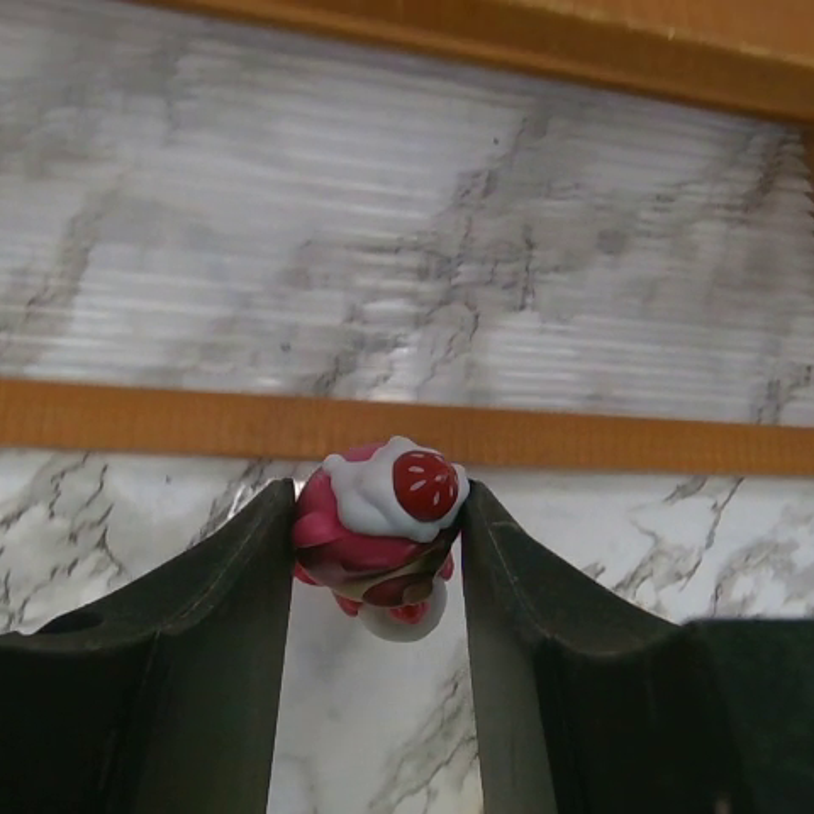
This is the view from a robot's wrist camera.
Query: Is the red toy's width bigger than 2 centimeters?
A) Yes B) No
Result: A)
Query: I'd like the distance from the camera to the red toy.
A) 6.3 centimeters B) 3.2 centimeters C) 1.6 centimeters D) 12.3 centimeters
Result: D)
